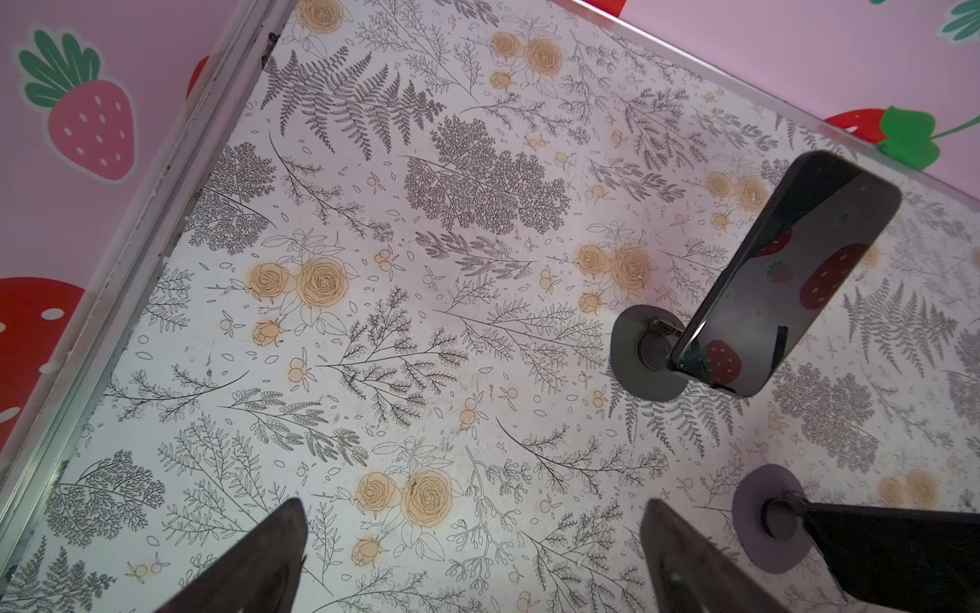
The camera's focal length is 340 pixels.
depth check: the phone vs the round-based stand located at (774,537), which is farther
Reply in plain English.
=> As for the phone and the round-based stand located at (774,537), the farther away is the round-based stand.
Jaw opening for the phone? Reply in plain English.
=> The phone is roughly 7.0 cm across.
